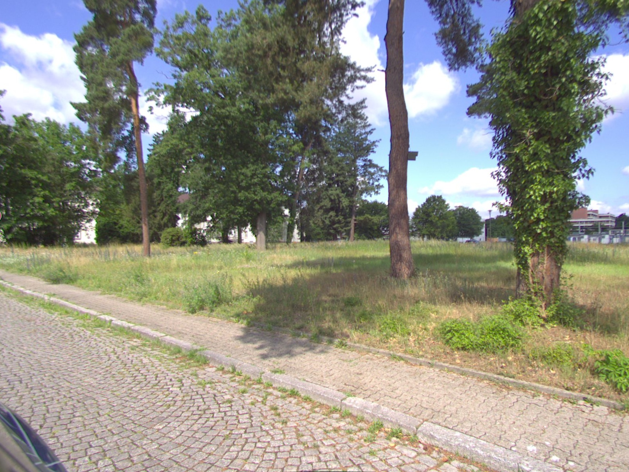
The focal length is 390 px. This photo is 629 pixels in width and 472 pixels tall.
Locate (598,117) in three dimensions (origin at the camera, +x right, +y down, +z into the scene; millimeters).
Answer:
(3655, -1486, 4891)

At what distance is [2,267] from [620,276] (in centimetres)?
2877

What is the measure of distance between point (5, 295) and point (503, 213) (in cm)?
1375

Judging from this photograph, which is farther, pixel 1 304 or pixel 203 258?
pixel 203 258

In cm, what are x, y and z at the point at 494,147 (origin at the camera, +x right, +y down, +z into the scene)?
(270, -128, 576)

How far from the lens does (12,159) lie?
1668 inches

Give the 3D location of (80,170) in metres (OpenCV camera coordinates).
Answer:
(-31.73, -8.63, 54.73)

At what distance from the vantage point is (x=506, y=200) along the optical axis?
18.5ft

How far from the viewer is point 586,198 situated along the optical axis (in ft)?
16.6

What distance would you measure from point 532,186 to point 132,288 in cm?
907

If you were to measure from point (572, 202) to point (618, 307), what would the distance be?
223 centimetres

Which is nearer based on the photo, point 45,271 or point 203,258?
point 45,271

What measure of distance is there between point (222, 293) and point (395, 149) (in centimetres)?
679

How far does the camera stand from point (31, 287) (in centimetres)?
1347

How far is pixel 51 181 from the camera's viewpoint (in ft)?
165

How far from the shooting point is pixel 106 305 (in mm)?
9288

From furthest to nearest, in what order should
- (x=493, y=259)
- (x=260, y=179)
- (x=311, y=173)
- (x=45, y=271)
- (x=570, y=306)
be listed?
(x=311, y=173)
(x=260, y=179)
(x=493, y=259)
(x=45, y=271)
(x=570, y=306)

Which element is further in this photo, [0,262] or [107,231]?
[107,231]

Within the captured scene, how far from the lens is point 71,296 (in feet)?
36.1

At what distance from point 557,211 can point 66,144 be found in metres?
67.0

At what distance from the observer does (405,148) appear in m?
11.7

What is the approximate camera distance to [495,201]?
5757 mm

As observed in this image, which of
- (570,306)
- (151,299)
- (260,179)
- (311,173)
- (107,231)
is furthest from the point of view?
(107,231)
